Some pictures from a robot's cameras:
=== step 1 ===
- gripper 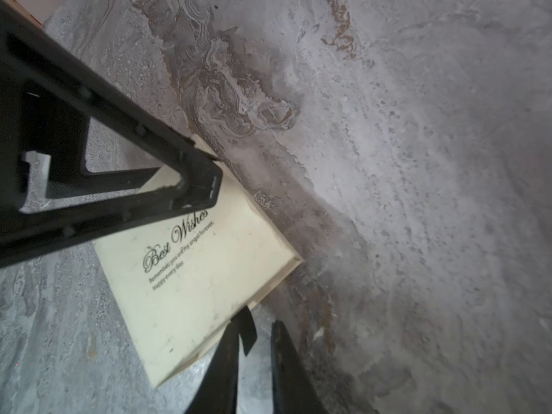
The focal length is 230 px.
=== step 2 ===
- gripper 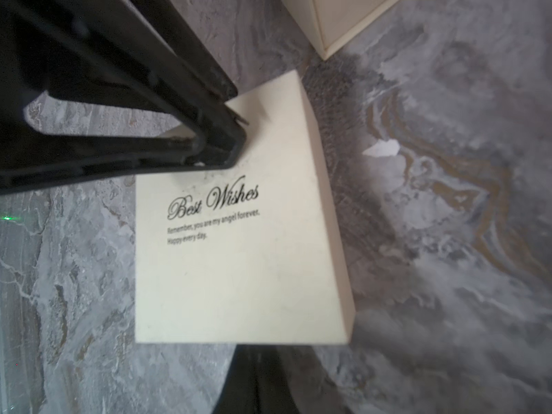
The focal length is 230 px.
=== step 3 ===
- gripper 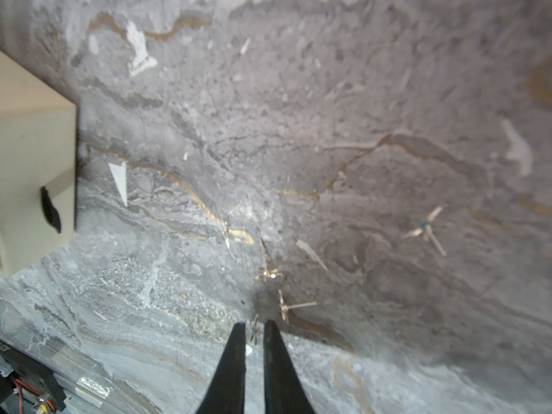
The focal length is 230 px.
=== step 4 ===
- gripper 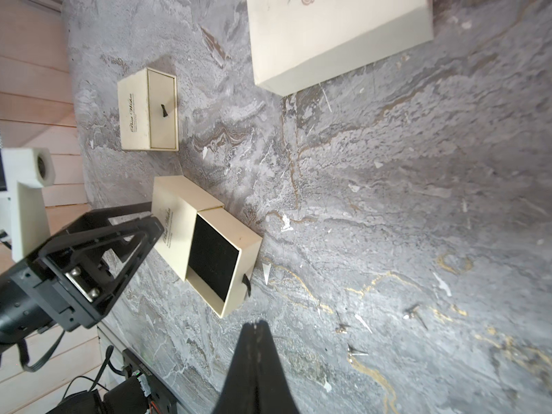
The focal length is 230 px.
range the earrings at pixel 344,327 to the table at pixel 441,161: 12 centimetres
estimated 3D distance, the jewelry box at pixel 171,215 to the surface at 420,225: 21 centimetres
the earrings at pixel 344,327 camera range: 18 centimetres
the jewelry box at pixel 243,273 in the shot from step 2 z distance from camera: 8 centimetres
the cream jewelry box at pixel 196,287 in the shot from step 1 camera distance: 11 centimetres
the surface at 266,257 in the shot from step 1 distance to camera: 10 centimetres
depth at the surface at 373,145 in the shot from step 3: 6 centimetres
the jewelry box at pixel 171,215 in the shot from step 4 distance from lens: 23 centimetres
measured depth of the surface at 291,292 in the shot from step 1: 12 centimetres
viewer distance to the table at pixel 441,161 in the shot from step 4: 13 centimetres
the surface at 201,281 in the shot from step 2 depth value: 8 centimetres
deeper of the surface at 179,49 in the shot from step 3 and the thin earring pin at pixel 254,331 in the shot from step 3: the thin earring pin at pixel 254,331 in the shot from step 3
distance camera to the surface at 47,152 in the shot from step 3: 8 centimetres
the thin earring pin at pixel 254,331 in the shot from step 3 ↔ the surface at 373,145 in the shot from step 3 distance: 9 centimetres
